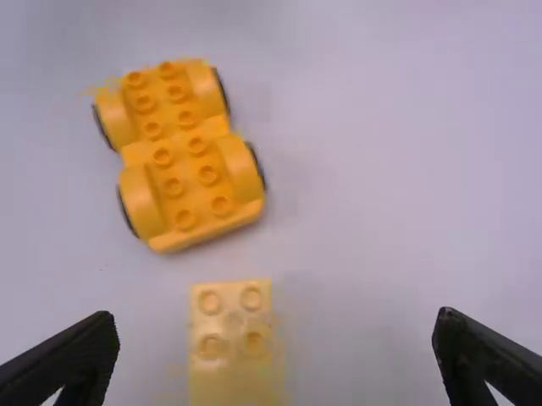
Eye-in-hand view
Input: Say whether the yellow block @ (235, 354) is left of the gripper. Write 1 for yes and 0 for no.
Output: 1
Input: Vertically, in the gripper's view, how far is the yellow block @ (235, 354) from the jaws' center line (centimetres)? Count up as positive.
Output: -2.9
